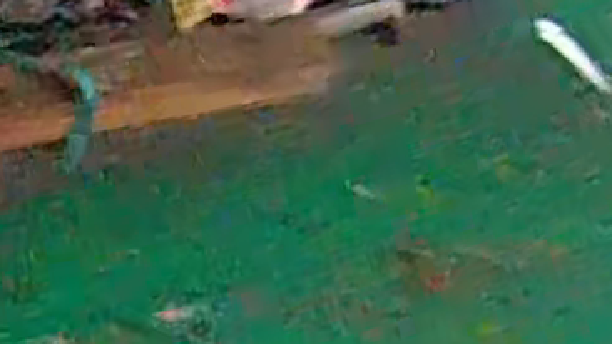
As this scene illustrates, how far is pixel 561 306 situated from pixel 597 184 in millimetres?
97

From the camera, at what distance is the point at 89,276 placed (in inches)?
26.79

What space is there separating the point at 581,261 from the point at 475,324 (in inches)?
3.01

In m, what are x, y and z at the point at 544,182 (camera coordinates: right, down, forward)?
(0.141, 0.006, 0.759)

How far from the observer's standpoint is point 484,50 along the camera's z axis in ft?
2.745

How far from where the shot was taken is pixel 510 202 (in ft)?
2.473

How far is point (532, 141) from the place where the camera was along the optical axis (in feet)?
2.563

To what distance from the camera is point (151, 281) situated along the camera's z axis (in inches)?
26.81

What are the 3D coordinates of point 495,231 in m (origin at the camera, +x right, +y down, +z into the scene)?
(0.110, 0.034, 0.740)

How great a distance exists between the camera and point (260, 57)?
79.4 cm

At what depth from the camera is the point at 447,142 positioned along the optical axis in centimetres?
78.9

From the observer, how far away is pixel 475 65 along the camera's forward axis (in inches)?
32.51

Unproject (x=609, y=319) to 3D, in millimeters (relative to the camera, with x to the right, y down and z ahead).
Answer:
(159, 78, 679)

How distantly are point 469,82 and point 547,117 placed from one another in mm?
59

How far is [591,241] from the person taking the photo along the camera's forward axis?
724mm

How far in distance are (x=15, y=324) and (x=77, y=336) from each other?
34 mm
